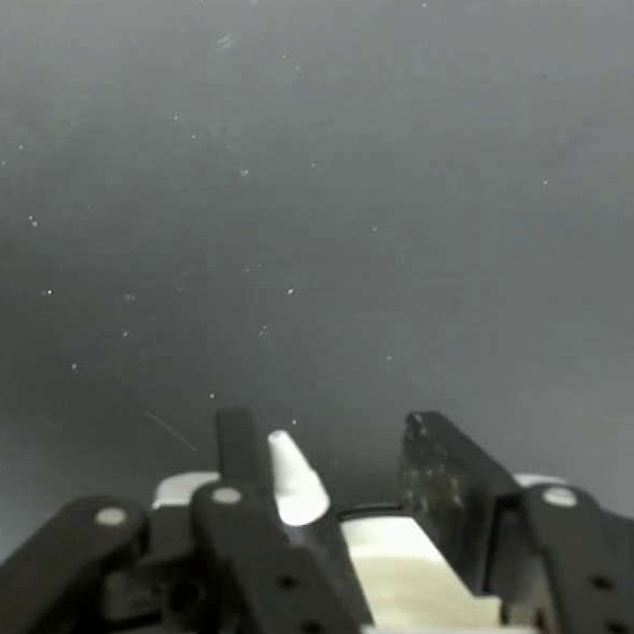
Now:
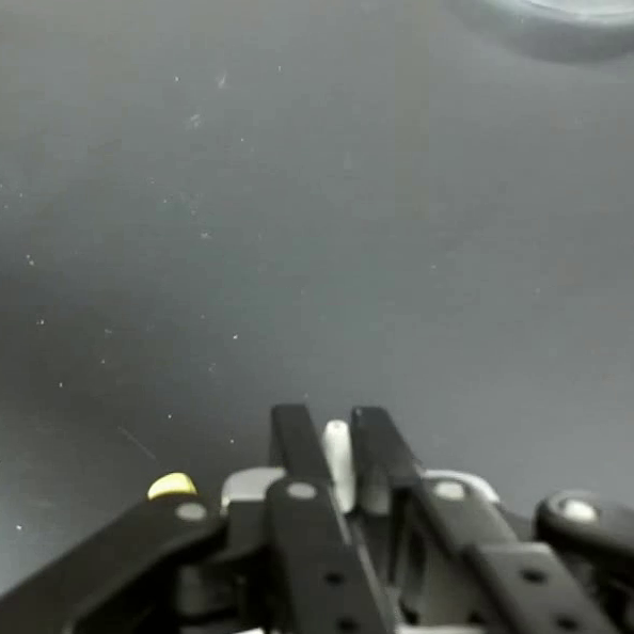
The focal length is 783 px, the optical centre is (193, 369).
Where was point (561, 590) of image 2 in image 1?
on the gripper
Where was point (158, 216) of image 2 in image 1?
[186, 155]
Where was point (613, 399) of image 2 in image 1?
out of view
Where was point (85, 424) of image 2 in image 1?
[106, 413]
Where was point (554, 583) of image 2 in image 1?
on the gripper
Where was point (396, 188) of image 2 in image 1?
[486, 92]
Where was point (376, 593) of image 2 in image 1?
on the gripper
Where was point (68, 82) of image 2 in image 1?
[73, 16]
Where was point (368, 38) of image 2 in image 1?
out of view
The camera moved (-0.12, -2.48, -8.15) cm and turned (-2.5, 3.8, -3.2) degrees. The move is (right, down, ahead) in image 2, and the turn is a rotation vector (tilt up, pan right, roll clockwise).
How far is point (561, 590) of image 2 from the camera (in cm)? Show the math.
Same point in image 1: it moves with the camera, so can't triangulate
Depth by eye ≈ 9.5 cm
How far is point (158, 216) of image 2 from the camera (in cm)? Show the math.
Same point in image 1: (186, 155)
Lens distortion: small
With the camera's turn undone = (186, 155) rotated by (2.5, -3.8, 3.2) degrees = (147, 116)
Disparity in y = 116 - 216 = -100 px
Pixels from centre = 116 - 369 = -253 px
Depth = (focal length × move down - pixels from centre × move ahead) / disparity = (783 × (-2.48) - (-253) × (-8.15)) / (-100) = (-1941.84 - 2061.95) / (-100) = -4003.79 / (-100) = 40.0 cm
